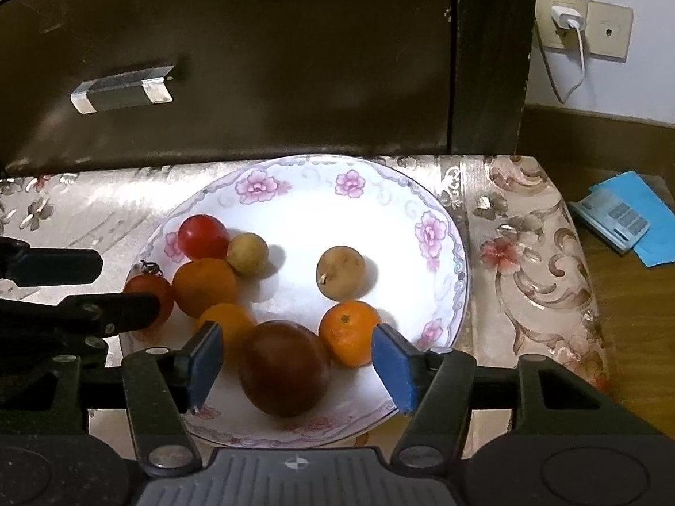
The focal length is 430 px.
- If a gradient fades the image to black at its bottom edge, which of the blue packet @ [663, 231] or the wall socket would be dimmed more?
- the blue packet
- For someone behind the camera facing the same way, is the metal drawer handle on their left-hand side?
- yes
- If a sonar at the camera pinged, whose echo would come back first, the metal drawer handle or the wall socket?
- the metal drawer handle
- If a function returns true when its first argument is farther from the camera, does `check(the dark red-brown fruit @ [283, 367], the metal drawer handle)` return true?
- no
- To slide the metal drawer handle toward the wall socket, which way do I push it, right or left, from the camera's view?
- right
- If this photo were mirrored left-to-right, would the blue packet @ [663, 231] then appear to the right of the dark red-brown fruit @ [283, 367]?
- no
